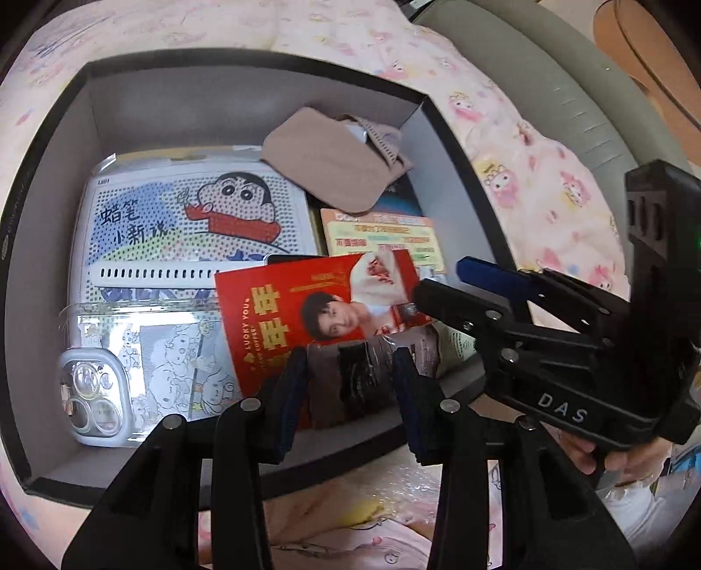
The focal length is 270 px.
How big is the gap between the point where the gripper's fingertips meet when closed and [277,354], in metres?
0.04

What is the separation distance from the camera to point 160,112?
0.442 feet

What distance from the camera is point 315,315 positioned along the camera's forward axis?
0.481 feet

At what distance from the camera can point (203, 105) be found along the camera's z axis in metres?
0.15

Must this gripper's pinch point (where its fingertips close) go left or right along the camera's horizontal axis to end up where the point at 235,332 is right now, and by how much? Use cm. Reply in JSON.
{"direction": "left", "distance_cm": 5.7}

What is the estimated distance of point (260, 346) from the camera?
0.13m

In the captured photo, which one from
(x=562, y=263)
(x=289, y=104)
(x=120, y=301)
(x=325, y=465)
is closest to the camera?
(x=325, y=465)

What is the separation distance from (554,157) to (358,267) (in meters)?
0.52

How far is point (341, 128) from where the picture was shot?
196 millimetres

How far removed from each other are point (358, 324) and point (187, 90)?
0.21 metres

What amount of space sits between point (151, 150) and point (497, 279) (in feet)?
0.93

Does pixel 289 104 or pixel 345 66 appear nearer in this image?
pixel 345 66

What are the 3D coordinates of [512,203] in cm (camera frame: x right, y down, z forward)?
(26.4, -13.4, 36.3)

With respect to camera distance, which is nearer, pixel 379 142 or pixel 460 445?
pixel 460 445

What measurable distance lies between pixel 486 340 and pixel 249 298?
11.6cm

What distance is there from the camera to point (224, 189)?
156 mm

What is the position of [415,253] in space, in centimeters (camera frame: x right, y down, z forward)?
(5.4, -2.7, 21.0)

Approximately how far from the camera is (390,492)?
0.16m

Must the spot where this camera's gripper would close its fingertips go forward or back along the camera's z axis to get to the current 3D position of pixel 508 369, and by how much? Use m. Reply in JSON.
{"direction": "back", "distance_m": 0.052}

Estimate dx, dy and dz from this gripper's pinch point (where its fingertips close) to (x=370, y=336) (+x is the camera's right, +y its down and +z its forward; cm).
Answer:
(1.3, -0.6, 2.5)

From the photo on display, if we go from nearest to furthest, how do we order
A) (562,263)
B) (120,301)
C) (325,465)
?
(325,465), (120,301), (562,263)

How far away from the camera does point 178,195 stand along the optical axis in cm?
14.1

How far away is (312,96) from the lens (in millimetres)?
178

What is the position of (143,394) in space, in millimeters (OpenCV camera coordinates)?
(-98, 52, 94)

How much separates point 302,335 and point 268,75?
0.600 feet

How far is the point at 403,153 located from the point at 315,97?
0.359 ft
